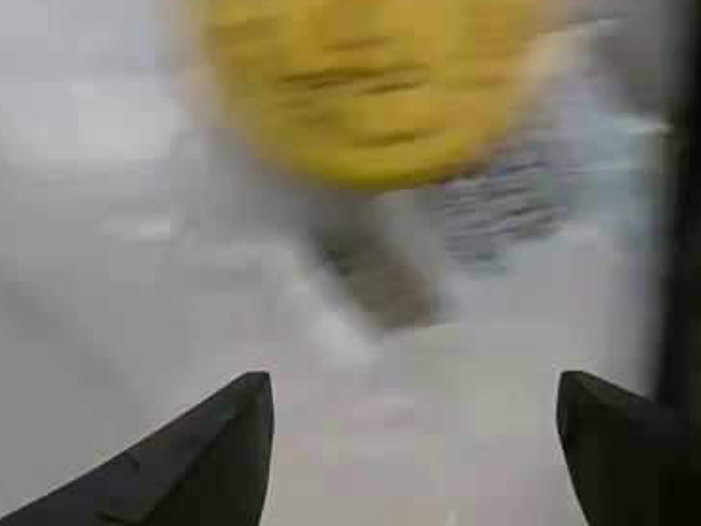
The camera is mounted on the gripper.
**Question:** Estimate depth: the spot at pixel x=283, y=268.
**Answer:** about 20.7 cm

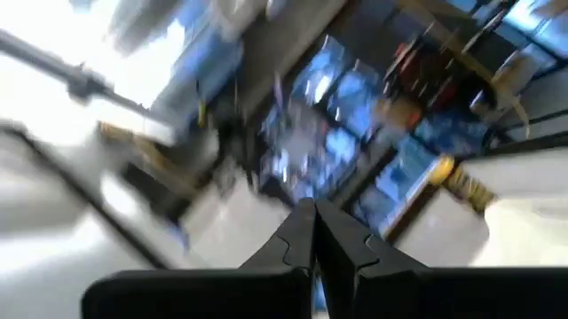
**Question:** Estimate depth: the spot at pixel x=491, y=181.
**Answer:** about 55.6 cm

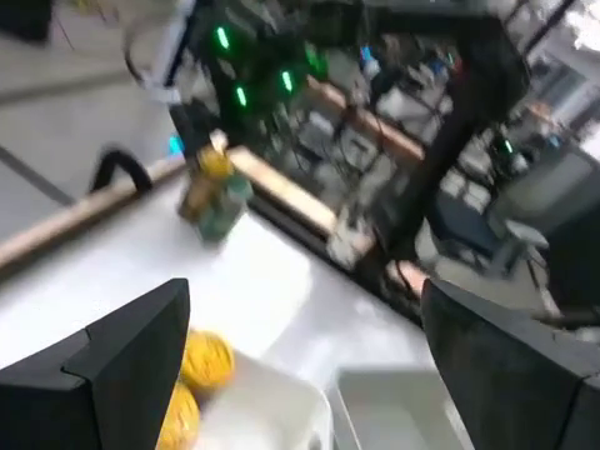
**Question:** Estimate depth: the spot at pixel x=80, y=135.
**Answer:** about 199.7 cm

